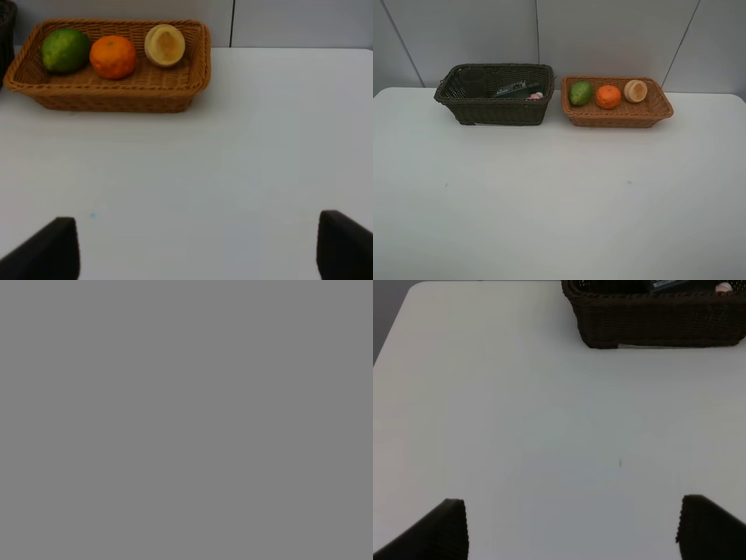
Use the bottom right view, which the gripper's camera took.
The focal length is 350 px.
The distance between the lens and the dark basket @ (658, 320) is 19.5 inches.
From the hand's current position, the dark basket @ (658, 320) is to the right.
